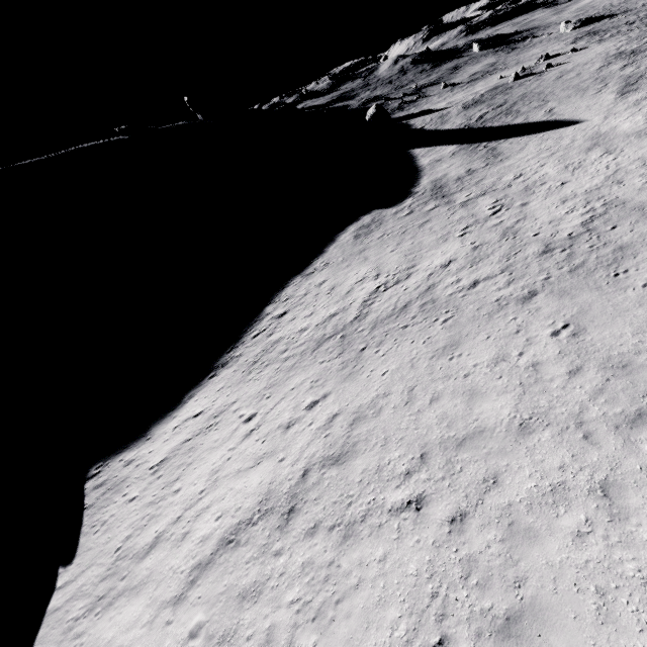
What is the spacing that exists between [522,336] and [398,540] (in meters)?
8.21

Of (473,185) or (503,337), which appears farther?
(473,185)

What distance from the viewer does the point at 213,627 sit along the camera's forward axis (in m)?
8.59

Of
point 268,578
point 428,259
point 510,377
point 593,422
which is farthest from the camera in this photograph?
point 428,259

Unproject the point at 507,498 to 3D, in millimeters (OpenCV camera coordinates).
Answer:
(4498, 4276, 7887)

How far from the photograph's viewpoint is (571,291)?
12586mm

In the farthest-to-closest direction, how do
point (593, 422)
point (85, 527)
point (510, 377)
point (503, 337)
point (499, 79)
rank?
point (499, 79) > point (85, 527) > point (503, 337) > point (510, 377) > point (593, 422)

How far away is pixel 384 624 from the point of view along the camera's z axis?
276 inches

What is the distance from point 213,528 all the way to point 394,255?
18.4 m

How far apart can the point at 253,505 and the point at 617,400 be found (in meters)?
11.4

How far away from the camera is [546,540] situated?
6.95m

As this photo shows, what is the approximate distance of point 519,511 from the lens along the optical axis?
759cm

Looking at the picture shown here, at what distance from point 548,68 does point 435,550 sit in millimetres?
65607

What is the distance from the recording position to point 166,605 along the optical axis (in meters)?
9.73

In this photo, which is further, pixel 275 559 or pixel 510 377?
pixel 510 377

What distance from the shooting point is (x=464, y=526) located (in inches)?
308

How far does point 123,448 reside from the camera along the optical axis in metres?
17.7

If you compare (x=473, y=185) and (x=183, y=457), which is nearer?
(x=183, y=457)

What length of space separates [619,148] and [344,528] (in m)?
29.6

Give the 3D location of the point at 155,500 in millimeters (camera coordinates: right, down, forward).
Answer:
(-7126, 7511, 13695)

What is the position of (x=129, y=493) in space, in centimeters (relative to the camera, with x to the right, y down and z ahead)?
(-879, 774, 1470)

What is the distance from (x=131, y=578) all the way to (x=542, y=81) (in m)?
61.9

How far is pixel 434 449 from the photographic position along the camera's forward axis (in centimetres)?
977
